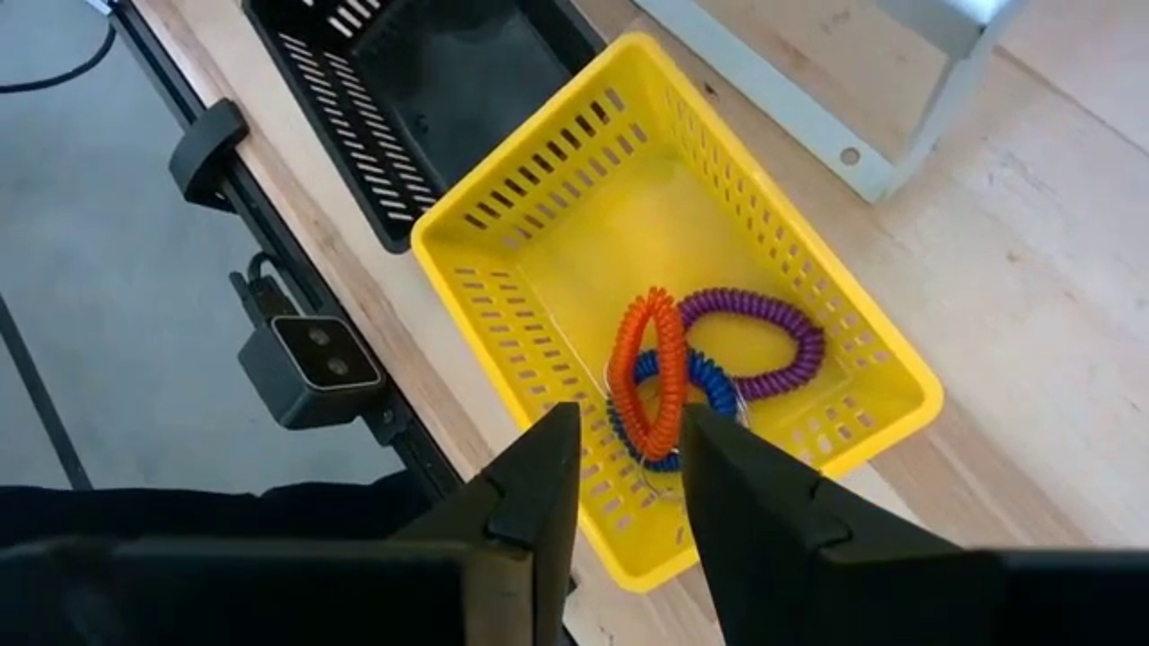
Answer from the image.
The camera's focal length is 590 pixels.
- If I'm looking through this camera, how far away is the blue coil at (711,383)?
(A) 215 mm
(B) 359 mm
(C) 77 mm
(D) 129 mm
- (A) 215 mm
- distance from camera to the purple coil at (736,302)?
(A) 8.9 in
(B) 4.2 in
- (A) 8.9 in
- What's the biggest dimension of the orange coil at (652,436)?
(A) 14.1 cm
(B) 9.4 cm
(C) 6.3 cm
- (C) 6.3 cm
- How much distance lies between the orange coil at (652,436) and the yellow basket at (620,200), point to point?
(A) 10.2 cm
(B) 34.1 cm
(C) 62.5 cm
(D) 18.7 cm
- (A) 10.2 cm
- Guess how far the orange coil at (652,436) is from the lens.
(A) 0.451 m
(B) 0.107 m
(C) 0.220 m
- (C) 0.220 m
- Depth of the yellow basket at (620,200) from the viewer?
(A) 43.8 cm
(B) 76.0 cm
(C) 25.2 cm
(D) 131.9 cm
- (C) 25.2 cm
